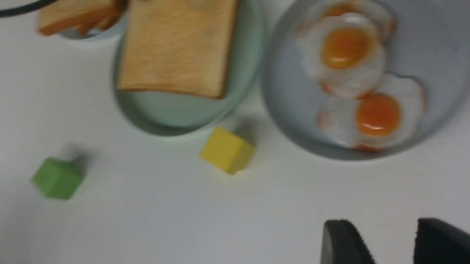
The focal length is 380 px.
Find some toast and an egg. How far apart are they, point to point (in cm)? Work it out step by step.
Toast: at (179, 34), depth ≈ 39.0 cm
Egg: at (371, 123), depth ≈ 32.8 cm
Offset across the image ≈ 19.9 cm
Depth offset = 39.0 − 32.8 = 6.2 cm
Distance = √(offset across the image² + depth offset²) = √(19.9² + 6.2²) = 20.8 cm
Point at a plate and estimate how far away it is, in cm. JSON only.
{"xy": [435, 53], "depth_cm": 32.8}
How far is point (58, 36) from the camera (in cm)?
52.1
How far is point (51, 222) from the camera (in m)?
0.46
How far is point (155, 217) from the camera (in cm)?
40.5
